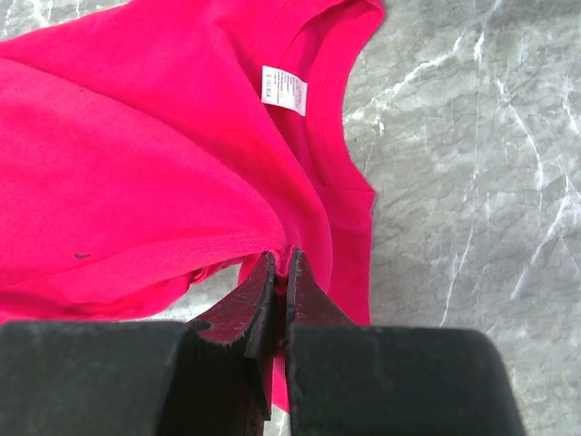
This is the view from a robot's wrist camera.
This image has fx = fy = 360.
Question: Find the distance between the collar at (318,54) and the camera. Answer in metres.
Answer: About 0.264 meters.

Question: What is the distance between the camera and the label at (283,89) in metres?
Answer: Approximately 0.254 meters.

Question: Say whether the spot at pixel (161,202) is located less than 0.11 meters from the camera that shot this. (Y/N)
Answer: N.

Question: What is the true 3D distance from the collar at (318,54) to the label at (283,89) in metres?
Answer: About 0.040 meters, straight-line.

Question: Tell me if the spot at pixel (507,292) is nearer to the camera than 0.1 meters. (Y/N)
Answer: N.

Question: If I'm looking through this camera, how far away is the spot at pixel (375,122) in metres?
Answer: That's 0.266 meters.

